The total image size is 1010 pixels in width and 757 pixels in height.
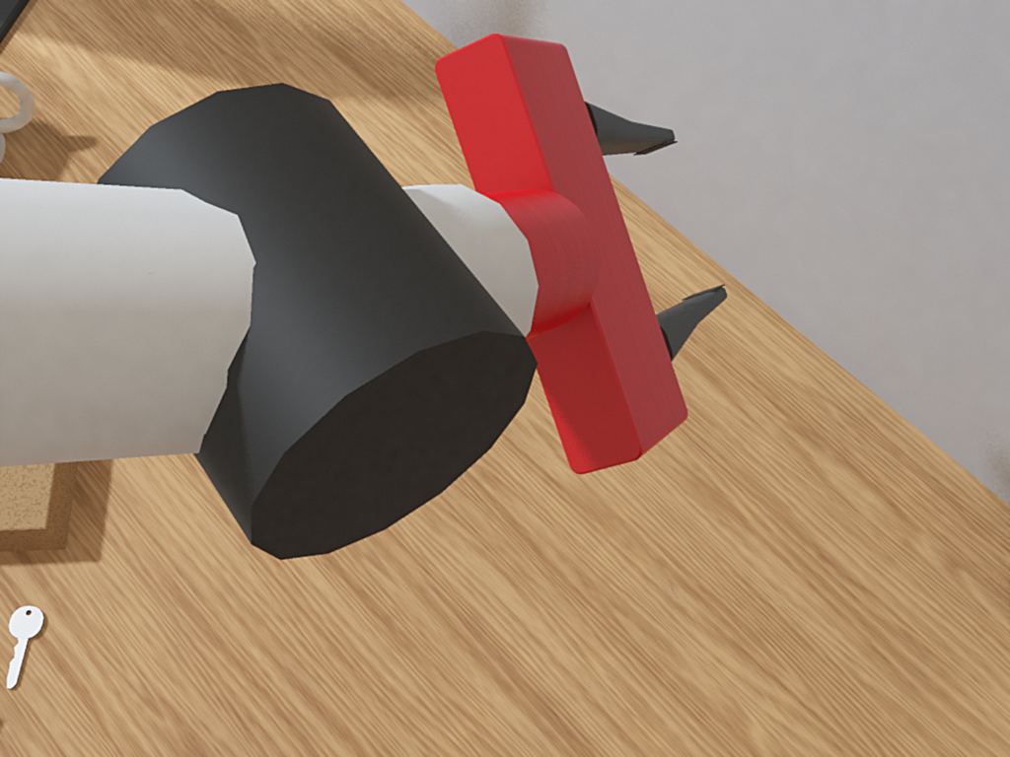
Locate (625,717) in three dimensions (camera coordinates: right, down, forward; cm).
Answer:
(7.1, 20.0, 70.6)

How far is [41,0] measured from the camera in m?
0.980

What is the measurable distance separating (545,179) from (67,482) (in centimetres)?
49.5

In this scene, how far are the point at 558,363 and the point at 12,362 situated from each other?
0.215 m

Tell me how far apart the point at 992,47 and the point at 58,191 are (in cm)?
46.2

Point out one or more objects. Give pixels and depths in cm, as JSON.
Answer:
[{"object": "key", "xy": [24, 633], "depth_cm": 72.8}]

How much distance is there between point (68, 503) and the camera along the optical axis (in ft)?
2.507

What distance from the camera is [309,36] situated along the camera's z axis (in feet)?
3.148

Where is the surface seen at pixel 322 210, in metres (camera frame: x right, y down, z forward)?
(-0.037, -0.034, 0.244)

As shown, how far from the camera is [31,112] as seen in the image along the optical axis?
88.1 cm

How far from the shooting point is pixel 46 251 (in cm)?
21.4

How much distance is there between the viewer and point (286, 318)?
9.09 inches

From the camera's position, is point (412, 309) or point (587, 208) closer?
point (412, 309)

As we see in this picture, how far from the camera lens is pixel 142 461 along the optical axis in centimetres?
78.5

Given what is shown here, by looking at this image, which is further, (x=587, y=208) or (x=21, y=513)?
(x=21, y=513)

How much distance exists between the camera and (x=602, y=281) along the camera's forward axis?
1.317 feet

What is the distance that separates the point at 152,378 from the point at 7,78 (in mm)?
720

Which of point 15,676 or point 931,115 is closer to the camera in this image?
point 931,115
